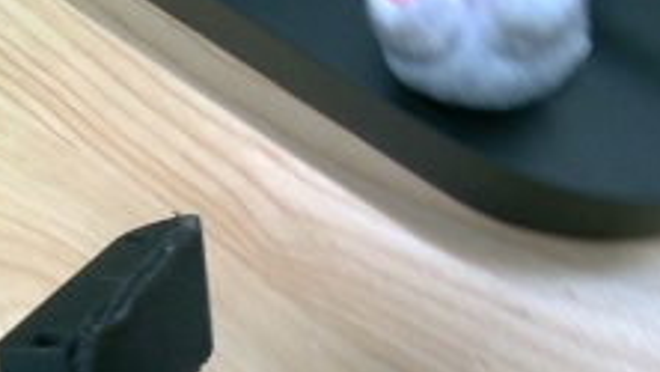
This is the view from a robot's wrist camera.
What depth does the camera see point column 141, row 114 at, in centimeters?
19.3 cm
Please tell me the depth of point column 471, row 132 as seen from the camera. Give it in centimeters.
18.0 cm
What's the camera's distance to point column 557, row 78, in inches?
6.4 in
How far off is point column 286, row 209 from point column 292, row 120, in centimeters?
2.7 cm
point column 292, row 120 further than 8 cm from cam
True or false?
True
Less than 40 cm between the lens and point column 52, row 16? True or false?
True
